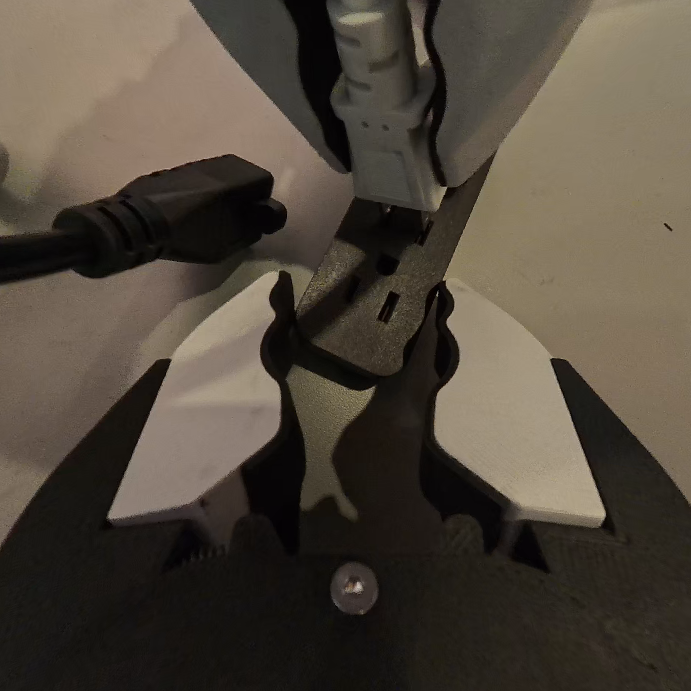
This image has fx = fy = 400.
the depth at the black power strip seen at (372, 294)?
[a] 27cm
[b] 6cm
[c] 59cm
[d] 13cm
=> d
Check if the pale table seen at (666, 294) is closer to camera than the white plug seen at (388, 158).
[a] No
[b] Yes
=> a
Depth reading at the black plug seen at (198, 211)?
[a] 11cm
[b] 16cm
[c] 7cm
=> a
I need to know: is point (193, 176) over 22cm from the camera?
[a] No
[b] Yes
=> a
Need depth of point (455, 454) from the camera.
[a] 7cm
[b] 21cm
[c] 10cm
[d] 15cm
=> a
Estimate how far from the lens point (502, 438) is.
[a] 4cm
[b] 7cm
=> b
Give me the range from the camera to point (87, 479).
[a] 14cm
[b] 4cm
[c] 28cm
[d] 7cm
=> d
